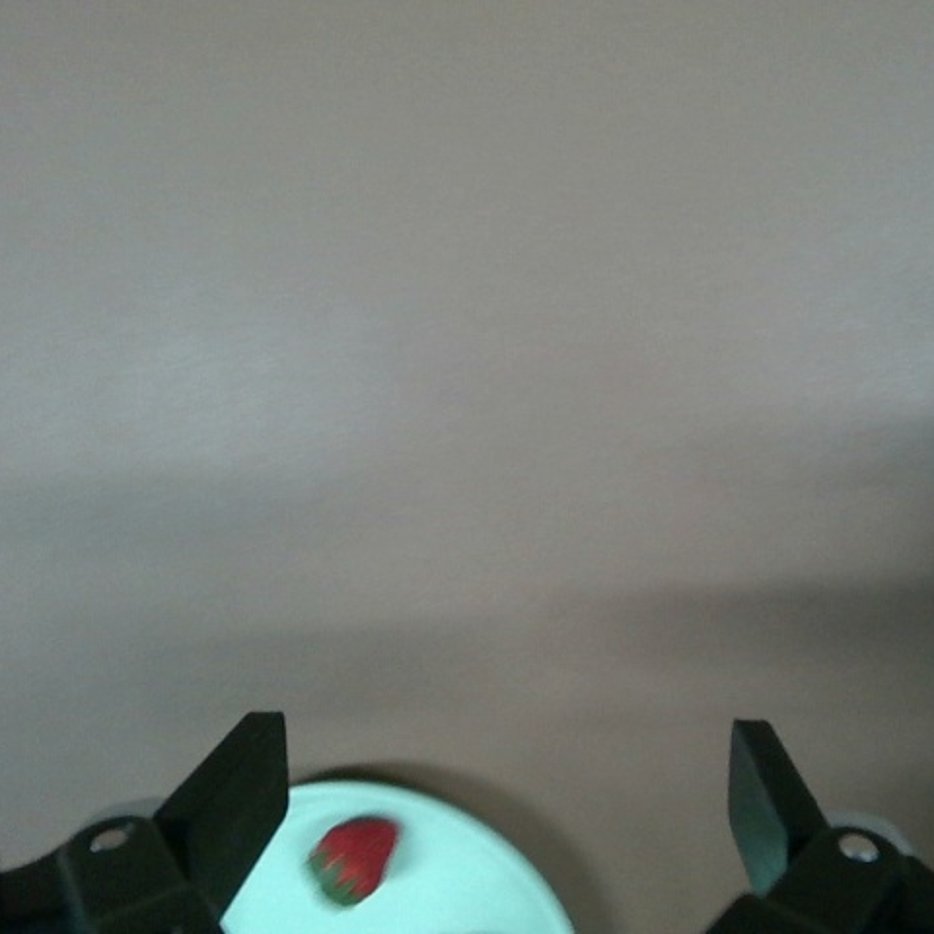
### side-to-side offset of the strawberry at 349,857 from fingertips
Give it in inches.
left: 2.9 inches

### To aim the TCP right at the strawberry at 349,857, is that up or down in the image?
down

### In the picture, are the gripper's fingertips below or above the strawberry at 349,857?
above

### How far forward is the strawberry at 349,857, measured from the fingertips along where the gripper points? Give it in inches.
5.2 inches

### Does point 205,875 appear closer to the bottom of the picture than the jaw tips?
yes

